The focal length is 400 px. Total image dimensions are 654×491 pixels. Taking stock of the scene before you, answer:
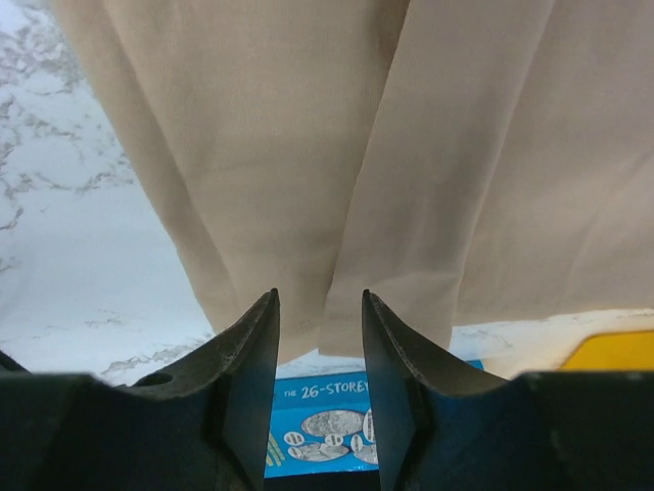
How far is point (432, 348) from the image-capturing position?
0.306 ft

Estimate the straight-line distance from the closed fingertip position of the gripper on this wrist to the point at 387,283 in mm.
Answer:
42

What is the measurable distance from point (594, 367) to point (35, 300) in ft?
1.02

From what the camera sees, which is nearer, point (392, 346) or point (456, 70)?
point (392, 346)

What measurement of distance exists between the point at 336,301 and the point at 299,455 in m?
0.19

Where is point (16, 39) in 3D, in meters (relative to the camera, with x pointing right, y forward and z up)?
(-0.082, 0.105, 0.055)

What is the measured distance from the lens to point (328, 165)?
14.1 centimetres

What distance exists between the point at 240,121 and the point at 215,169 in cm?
2.1

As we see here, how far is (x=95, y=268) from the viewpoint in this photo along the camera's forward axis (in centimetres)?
17.4

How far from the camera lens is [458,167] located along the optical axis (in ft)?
0.45

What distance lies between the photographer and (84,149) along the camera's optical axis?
130 mm

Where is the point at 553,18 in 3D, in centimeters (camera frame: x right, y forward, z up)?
(6.3, 10.9, 6.3)

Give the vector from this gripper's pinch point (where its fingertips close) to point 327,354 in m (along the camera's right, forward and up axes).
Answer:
(0.003, 0.067, -0.037)

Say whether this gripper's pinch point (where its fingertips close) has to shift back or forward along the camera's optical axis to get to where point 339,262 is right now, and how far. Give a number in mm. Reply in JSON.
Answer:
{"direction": "forward", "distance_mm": 20}

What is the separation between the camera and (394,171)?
0.456ft

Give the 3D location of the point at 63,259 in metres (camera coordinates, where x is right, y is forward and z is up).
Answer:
(-0.111, 0.168, -0.005)

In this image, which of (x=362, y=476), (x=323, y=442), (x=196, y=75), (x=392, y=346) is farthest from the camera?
(x=362, y=476)

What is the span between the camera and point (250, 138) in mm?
131

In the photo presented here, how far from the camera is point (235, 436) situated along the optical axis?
0.07 meters

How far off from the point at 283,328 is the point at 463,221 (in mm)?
111

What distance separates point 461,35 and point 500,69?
1.6 centimetres

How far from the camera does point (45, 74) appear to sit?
112mm

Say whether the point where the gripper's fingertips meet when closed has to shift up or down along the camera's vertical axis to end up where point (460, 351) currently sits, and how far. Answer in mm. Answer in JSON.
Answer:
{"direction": "down", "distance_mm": 46}

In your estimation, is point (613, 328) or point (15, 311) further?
point (613, 328)

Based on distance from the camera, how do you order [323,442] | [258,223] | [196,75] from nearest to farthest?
1. [196,75]
2. [258,223]
3. [323,442]

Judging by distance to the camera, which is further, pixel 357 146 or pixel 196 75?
pixel 357 146

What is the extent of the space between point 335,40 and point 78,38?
69 millimetres
